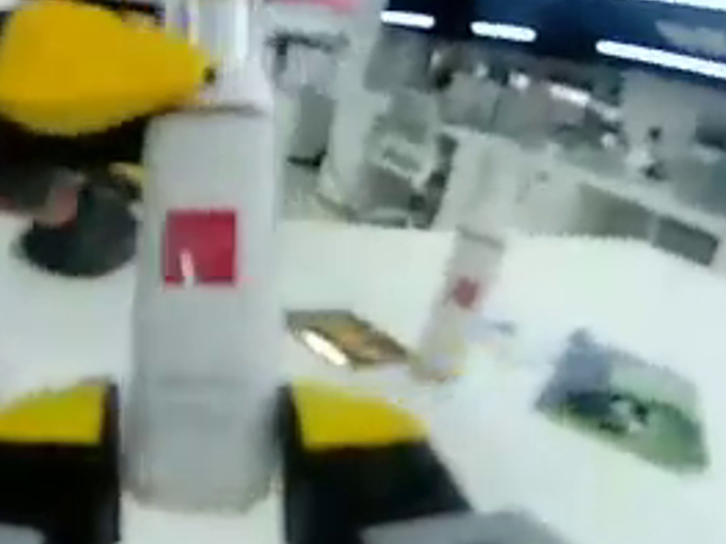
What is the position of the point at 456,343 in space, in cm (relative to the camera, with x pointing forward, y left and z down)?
(30.7, -5.1, 3.9)

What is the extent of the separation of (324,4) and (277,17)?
4.29 inches

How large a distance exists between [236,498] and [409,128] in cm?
347.6

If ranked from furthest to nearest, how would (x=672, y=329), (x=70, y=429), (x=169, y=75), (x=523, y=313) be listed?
(x=672, y=329)
(x=523, y=313)
(x=169, y=75)
(x=70, y=429)

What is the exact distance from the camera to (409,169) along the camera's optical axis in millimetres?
3475

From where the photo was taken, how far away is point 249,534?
173 millimetres

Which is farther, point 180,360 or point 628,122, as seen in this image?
point 628,122

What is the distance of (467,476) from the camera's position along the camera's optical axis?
0.240 meters

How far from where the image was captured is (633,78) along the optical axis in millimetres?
4749

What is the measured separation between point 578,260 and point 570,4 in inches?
193.39

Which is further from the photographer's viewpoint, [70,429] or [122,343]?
[122,343]

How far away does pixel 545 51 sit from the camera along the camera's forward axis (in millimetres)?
5035

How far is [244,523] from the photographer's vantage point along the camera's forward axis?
0.581ft

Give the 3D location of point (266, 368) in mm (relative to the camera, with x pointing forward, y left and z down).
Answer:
(114, 18, 20)

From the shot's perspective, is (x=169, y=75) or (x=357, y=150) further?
(x=357, y=150)

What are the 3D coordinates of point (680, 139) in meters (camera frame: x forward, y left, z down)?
(4.582, -2.935, -0.953)

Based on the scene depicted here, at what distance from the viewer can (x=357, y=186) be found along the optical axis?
3750 millimetres

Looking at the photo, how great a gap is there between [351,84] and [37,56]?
13.520 ft

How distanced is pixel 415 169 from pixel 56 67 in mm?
3406

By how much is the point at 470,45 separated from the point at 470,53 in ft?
0.310

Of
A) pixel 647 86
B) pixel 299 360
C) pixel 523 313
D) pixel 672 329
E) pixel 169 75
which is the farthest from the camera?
pixel 647 86

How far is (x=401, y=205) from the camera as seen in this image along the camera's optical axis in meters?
3.555

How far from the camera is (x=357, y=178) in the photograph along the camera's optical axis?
3745 mm
